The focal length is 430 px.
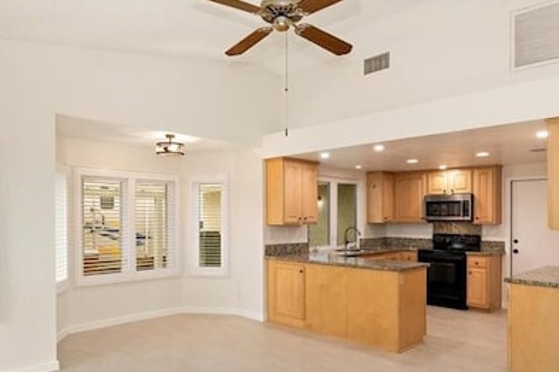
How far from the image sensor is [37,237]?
403 centimetres

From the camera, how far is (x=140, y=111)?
190 inches

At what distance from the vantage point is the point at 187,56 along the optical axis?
523cm

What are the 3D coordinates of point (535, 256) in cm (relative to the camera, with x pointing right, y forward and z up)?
(376, 650, -105)

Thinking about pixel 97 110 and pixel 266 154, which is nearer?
pixel 97 110

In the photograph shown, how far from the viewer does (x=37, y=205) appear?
405 cm

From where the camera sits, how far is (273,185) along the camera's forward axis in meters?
6.06

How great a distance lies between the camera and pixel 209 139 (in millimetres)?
5636

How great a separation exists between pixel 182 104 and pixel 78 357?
306 cm

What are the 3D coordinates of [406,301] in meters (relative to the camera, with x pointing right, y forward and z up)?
(1.36, 4.69, -1.27)

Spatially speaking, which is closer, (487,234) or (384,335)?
(384,335)

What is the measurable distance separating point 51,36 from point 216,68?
6.96 ft

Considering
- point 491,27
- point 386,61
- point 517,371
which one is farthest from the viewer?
point 386,61

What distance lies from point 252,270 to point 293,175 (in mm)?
1486

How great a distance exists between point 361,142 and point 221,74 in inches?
83.3

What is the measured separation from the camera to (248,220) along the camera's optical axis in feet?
20.5

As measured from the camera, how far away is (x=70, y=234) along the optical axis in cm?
540

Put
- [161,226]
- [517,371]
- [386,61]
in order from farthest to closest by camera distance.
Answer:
[161,226]
[386,61]
[517,371]

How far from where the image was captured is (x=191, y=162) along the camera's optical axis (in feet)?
21.7

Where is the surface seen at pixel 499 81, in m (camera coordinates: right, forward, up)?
(2.16, 4.43, 1.02)

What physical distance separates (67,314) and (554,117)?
5.59 meters

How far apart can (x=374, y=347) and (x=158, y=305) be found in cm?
320

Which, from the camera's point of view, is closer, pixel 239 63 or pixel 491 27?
pixel 491 27
